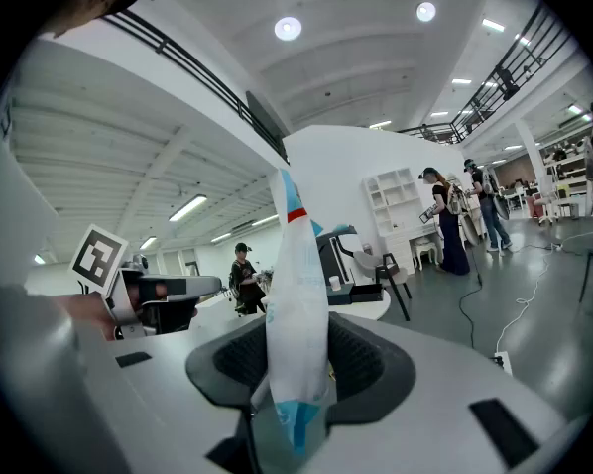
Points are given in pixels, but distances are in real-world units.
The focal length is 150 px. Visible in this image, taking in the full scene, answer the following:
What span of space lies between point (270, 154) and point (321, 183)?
1.361 m

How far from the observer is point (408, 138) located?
8.614ft

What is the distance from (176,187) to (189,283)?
3.149 metres

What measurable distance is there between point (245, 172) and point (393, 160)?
10.244ft

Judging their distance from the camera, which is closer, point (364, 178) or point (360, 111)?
point (364, 178)

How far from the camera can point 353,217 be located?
3.065m

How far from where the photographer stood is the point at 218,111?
1.257 m

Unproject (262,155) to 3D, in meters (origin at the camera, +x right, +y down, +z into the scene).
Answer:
(-0.510, -1.216, 2.059)

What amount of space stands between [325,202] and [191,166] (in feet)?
8.677

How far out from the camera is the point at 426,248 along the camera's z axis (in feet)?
7.238

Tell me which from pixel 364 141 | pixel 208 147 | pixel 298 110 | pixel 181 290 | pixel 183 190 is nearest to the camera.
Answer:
pixel 181 290

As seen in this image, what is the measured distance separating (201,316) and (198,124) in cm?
356.0

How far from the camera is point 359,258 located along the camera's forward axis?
5.398 feet

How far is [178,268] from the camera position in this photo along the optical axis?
16.450 ft

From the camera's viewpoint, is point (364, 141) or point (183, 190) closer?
point (183, 190)

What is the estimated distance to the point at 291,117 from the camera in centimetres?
562.3

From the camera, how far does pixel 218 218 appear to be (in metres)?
4.716

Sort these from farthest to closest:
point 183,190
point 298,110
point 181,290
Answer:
1. point 298,110
2. point 183,190
3. point 181,290

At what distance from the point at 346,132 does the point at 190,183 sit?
3.520 metres

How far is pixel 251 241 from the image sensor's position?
6127 millimetres

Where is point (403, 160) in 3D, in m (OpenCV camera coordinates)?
(2.319, -1.701, 2.673)

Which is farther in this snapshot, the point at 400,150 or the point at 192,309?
the point at 400,150

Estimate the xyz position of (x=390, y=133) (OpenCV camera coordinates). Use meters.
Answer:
(2.150, -2.420, 2.746)
